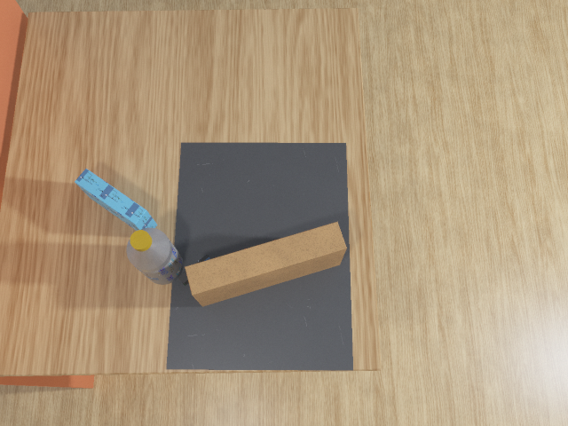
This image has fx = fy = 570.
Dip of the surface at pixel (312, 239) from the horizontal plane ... 0 degrees
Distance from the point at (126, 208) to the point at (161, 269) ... 13 cm
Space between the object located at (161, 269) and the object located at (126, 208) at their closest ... 3 cm
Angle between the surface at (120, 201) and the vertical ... 90 degrees
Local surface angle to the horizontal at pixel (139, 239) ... 0 degrees
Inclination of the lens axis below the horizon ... 72 degrees
